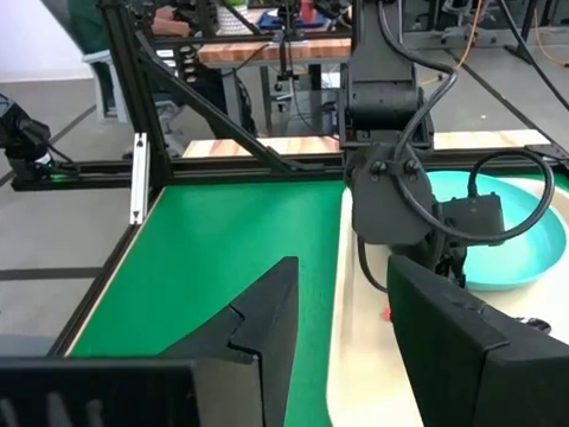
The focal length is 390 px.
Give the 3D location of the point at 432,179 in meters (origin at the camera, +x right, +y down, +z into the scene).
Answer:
(0.233, -0.053, 0.590)

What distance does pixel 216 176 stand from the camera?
0.700 metres

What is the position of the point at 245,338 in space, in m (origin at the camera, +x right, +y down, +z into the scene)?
(-0.006, 0.020, 0.063)

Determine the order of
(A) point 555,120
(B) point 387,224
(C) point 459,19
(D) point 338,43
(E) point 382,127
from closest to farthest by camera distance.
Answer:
(B) point 387,224 < (E) point 382,127 < (D) point 338,43 < (A) point 555,120 < (C) point 459,19

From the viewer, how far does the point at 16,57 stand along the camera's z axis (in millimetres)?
3811

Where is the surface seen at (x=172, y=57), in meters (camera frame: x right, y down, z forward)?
(-0.457, -0.642, 1.618)

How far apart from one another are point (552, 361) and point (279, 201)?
60.3 centimetres

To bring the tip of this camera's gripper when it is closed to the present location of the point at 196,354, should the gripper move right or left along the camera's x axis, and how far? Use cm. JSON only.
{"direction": "left", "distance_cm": 3.3}

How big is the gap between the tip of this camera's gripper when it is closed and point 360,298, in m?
0.366

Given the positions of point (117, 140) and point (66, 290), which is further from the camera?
point (117, 140)

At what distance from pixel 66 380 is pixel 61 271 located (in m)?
1.999

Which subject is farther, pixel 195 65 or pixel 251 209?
pixel 195 65

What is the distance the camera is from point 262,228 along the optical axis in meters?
0.589

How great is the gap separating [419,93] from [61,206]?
2328mm

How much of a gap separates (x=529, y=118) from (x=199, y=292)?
2.915 m

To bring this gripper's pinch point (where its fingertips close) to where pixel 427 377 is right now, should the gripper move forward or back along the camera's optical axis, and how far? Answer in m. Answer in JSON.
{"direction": "back", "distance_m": 0.029}

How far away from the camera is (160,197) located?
0.689 m

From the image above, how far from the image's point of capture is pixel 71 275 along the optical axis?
1745 mm

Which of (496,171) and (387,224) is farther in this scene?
(496,171)

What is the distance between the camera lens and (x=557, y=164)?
625mm

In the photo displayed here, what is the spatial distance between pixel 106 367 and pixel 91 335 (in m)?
0.486

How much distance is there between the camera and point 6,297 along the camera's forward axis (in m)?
1.675

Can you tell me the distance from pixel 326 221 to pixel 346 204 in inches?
1.58

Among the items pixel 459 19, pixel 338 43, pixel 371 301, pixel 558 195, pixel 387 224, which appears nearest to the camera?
pixel 387 224

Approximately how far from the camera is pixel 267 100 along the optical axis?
2187 millimetres

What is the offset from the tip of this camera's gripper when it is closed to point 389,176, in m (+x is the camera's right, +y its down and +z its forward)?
(0.049, -0.042, 0.138)

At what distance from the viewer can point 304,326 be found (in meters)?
0.435
